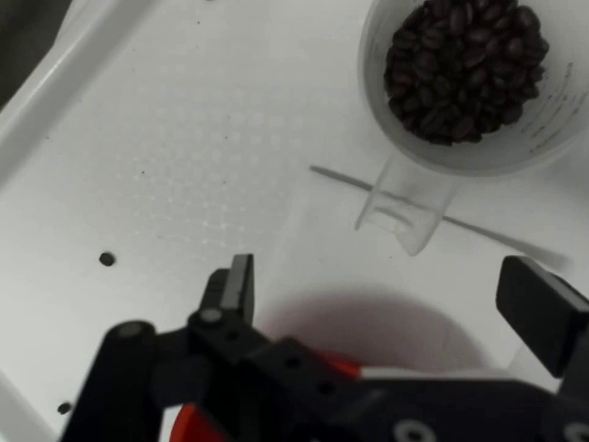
Need depth of the point at (252, 110) from the camera. Answer in centimetres.
25.3 cm
What's the depth of the point at (7, 60) in this frame in centimetres?
111.5 cm
I'd like the distance from the camera to the point at (72, 315). Answer in centimetres.
31.7 cm
How far does the point at (313, 282) lie from the point of view of this shot in centimetres?
26.6 cm
